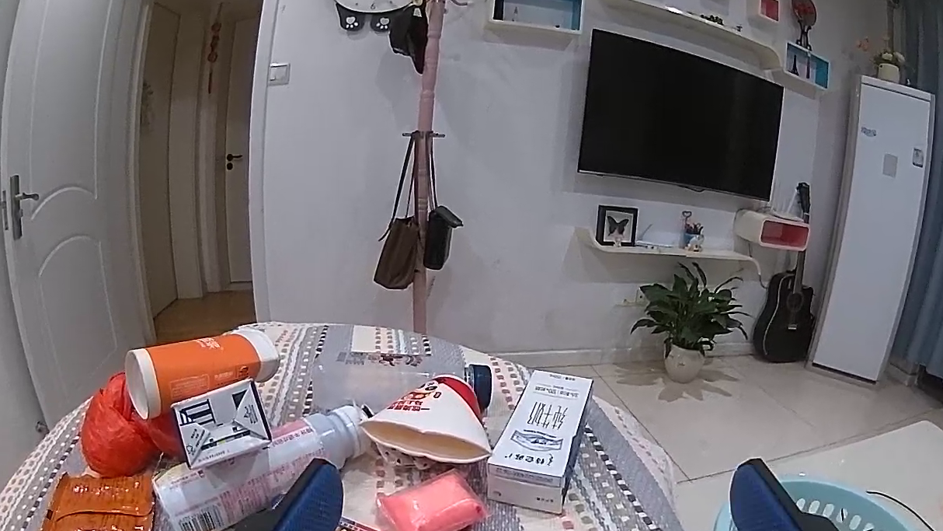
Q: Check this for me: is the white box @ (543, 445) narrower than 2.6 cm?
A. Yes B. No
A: B
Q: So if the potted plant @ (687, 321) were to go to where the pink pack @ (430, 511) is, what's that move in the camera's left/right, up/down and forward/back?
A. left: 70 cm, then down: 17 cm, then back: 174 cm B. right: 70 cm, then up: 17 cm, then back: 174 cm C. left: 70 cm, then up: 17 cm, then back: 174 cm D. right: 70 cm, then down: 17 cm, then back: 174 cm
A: A
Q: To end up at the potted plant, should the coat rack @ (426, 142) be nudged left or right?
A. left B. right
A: B
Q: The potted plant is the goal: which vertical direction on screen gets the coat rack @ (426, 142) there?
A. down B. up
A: A
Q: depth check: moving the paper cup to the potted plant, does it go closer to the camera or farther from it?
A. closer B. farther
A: B
